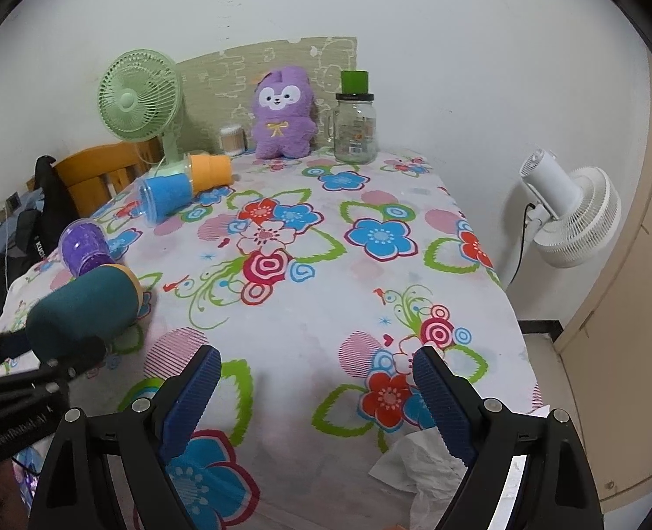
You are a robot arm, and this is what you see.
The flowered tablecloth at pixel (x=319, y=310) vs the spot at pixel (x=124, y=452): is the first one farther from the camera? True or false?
True.
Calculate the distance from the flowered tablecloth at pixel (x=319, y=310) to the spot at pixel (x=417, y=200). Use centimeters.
About 24.9cm, straight-line.
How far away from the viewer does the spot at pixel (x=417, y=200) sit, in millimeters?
Looks like 372mm.
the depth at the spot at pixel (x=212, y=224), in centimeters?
That's 33.1cm.
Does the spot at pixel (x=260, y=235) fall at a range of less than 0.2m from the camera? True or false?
False.
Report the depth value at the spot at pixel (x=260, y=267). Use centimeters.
25.8cm.
